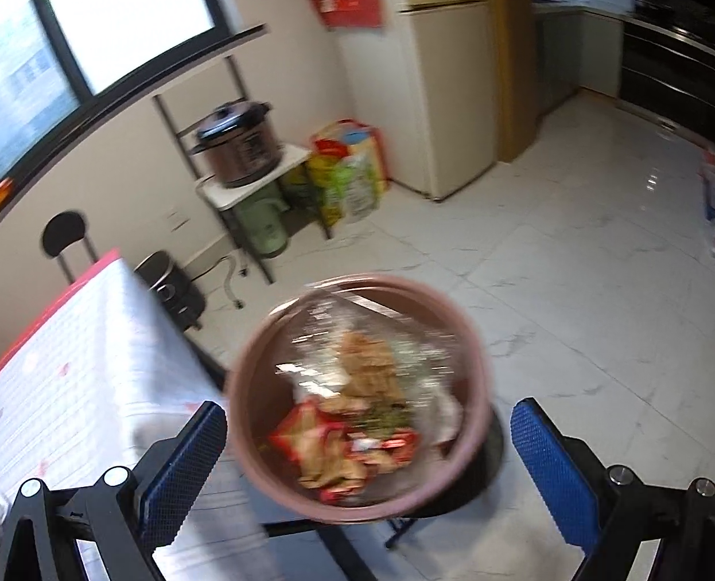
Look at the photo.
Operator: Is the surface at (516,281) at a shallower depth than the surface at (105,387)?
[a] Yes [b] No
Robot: b
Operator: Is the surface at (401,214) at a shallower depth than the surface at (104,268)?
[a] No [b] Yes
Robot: a
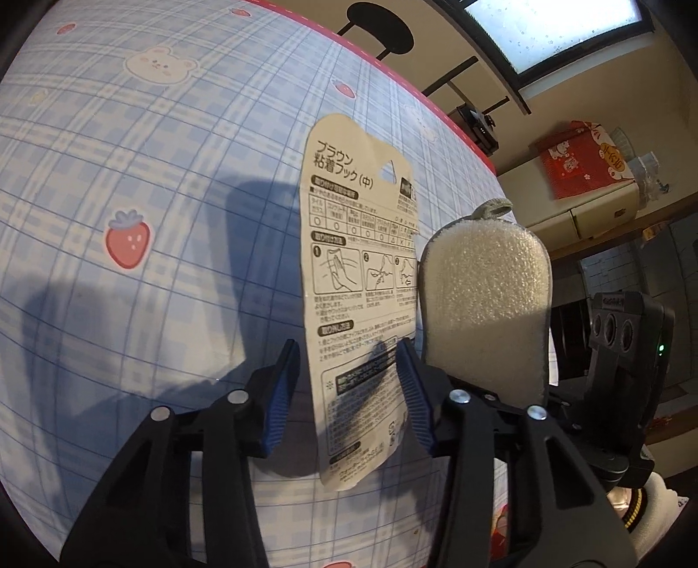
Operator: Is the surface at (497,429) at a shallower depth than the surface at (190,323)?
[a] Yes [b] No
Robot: a
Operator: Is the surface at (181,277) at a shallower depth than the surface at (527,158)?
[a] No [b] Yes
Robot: b
